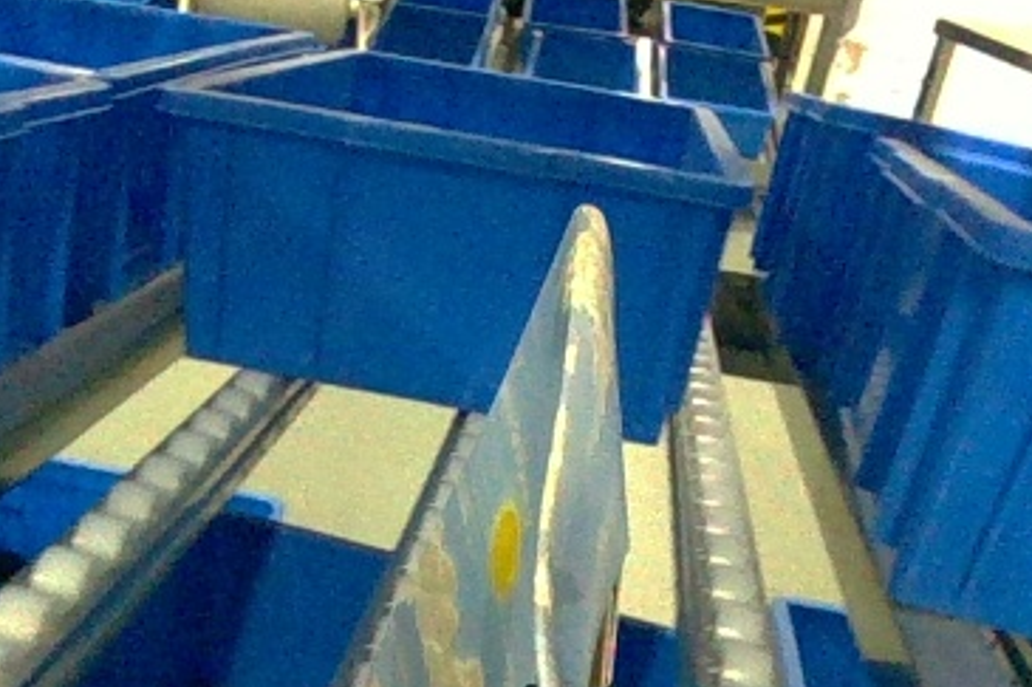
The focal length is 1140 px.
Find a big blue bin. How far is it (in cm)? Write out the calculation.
Location: (335, 173)
Opposite edges: (173, 184), (710, 281)
Size in the image = sqrt((710 - 173)^2 + (281 - 184)^2) = 546 px
Physical size ≈ 31.7 cm
Distance from the camera = focal length * physical size / size in the image = 1140 * 31.7 / 546 = 66.2 cm
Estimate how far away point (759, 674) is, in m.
0.490
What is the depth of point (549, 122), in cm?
97.1
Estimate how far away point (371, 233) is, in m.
0.661
